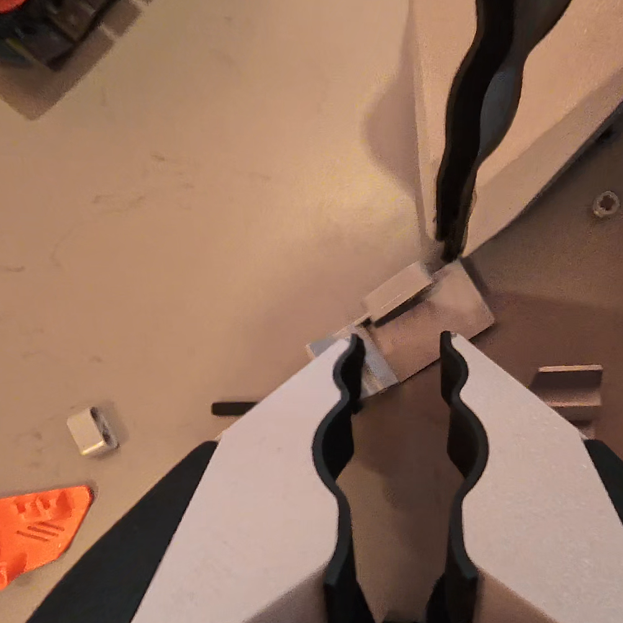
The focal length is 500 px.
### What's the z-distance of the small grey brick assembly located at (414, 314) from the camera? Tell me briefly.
Approximately 161 mm.

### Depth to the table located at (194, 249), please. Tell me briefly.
Roughly 179 mm from the viewpoint.

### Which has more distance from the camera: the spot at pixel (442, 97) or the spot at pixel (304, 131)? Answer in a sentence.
The spot at pixel (304, 131) is more distant.

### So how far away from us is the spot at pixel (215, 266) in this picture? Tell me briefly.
Maybe 177 mm.

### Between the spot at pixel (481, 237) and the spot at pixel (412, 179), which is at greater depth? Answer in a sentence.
The spot at pixel (412, 179) is further away.

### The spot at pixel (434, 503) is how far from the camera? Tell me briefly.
Maybe 151 mm.

